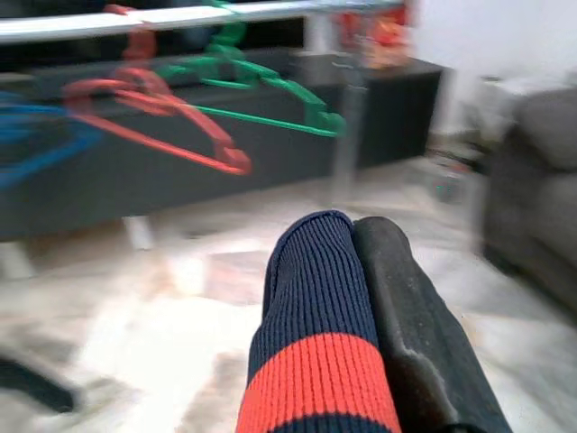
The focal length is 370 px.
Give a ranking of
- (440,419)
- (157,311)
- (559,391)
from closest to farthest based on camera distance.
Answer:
(440,419)
(559,391)
(157,311)

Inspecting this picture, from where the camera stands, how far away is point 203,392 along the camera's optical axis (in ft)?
2.984

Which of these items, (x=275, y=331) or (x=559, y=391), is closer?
(x=275, y=331)

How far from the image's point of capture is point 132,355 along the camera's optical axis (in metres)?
0.990

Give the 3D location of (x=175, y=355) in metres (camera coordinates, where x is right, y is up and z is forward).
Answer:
(-0.307, -0.389, 0.989)

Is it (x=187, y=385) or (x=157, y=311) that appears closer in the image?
(x=187, y=385)

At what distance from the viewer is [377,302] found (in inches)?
2.61

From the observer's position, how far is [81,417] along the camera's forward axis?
87.0 cm

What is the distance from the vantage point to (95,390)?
918 mm

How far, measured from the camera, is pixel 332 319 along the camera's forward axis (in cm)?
6.2

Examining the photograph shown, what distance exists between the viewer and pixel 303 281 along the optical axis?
0.068 meters

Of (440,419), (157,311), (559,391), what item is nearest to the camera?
(440,419)

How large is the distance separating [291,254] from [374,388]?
0.030m

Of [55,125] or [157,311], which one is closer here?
[55,125]

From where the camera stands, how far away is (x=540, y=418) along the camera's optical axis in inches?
33.31

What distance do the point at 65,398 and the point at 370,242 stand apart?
955 millimetres

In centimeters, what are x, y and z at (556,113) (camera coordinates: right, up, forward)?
(68.1, 25.3, 91.5)

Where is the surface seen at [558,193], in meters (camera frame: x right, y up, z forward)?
(0.688, 0.050, 0.917)

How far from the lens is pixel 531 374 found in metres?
0.922

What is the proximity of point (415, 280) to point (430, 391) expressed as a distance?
2.0cm

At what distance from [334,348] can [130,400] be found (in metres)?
1.024

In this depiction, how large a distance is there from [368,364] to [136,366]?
3.503 feet
